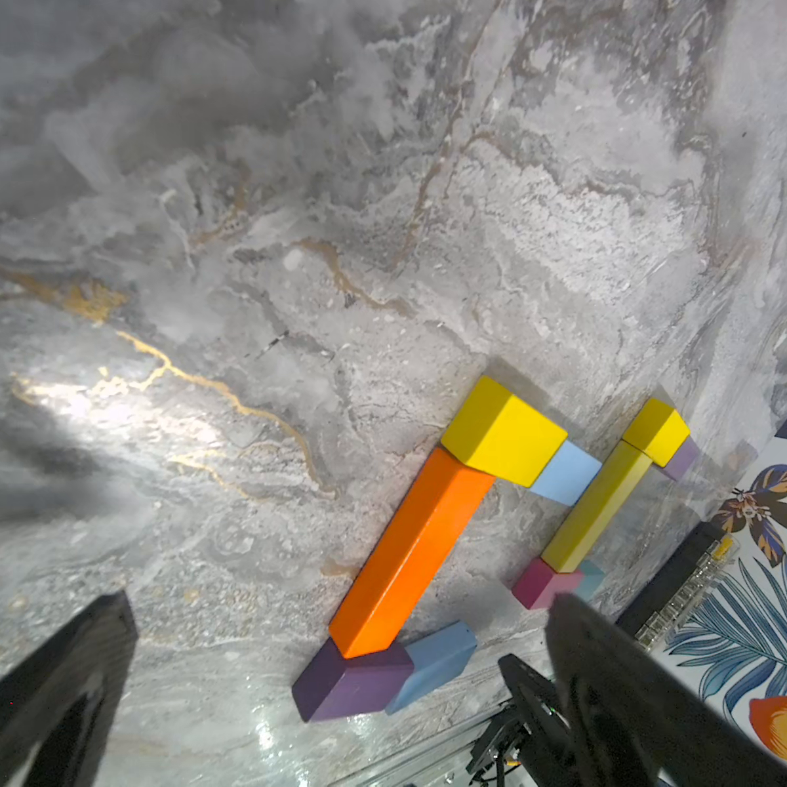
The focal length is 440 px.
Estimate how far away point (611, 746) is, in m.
0.08
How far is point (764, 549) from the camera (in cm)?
62.1
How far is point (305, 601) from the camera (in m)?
0.17
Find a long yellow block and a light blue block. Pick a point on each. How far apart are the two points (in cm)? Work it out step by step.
Long yellow block: pixel (597, 510), depth ≈ 27.7 cm
Light blue block: pixel (567, 473), depth ≈ 21.3 cm
Offset across the image ≈ 6.3 cm
Depth offset = 27.7 - 21.3 = 6.4 cm
Total distance = sqrt(offset across the image^2 + depth offset^2) = sqrt(6.3^2 + 6.4^2) = 9.0 cm
